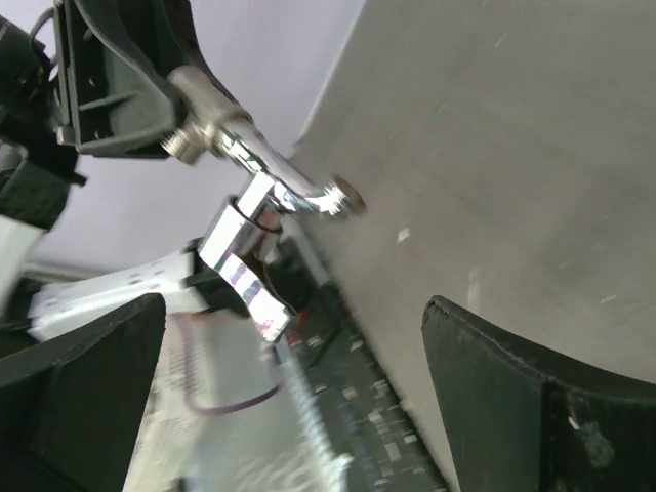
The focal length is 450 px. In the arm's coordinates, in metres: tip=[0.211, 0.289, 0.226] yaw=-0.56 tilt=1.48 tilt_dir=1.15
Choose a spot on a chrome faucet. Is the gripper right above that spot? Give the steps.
Chrome faucet: pixel (218, 130)
Spot straight below the gripper: (608, 383)
Error right in the image ≈ -0.018 m
Error up in the image ≈ 0.084 m
Image right, in the arm's axes = (cos(yaw), sin(yaw)) = (cos(-0.56), sin(-0.56)) = (0.847, -0.531)
Image up, in the arm's axes = (-sin(yaw), cos(yaw)) = (0.531, 0.847)
Move = error right × image right + error up × image up = -0.018 × (0.847, -0.531) + 0.084 × (0.531, 0.847) = (0.029, 0.081) m
Goal = tip + move = (0.211, 0.289) + (0.029, 0.081) = (0.240, 0.370) m
Distance to move = √(0.029² + 0.081²) = 0.086 m
Lined up (within 0.02 m)? 0.086 ≥ 0.02, so no
